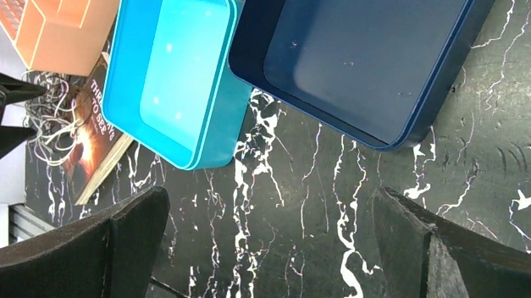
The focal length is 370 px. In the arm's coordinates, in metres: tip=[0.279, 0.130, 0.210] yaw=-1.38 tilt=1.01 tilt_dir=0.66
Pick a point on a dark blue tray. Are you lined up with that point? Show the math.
Dark blue tray: at (364, 14)
Where the gripper would land, going straight down: (410, 168)
Error right in the picture ≈ -0.039 m
Error up in the picture ≈ 0.136 m
Picture right, in the arm's axes = (cos(yaw), sin(yaw)) = (cos(-1.38), sin(-1.38)) = (0.190, -0.982)
Picture up, in the arm's axes = (-sin(yaw), cos(yaw)) = (0.982, 0.190)
Move = error right × picture right + error up × picture up = -0.039 × (0.190, -0.982) + 0.136 × (0.982, 0.190) = (0.126, 0.064) m
Goal = tip + move = (0.279, 0.130) + (0.126, 0.064) = (0.405, 0.194) m
Length of the move = √(0.126² + 0.064²) = 0.141 m
Lined up (within 0.02 m)? 0.141 ≥ 0.02, so no
